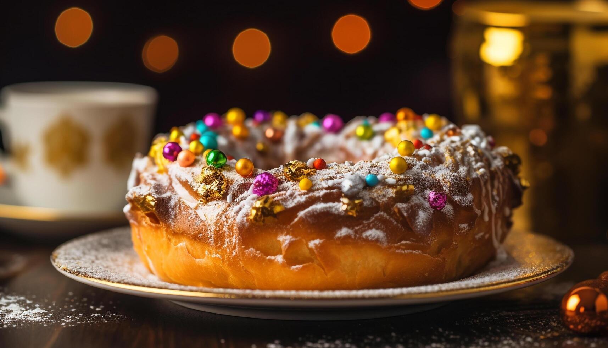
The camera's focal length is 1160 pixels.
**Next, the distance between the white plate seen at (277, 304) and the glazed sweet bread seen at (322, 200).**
The distance separating the white plate seen at (277, 304) and the glazed sweet bread seen at (322, 200) is roughly 0.060 meters.

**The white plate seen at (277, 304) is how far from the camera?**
In this image, the depth of the white plate seen at (277, 304) is roughly 0.534 meters.

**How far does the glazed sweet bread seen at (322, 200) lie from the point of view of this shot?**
Seen from the camera, the glazed sweet bread seen at (322, 200) lies at a depth of 0.564 meters.

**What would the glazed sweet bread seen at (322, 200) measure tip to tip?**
Along its longest axis, the glazed sweet bread seen at (322, 200) measures 0.198 meters.

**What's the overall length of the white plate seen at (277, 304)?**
The longest side of the white plate seen at (277, 304) is approximately 0.251 meters.

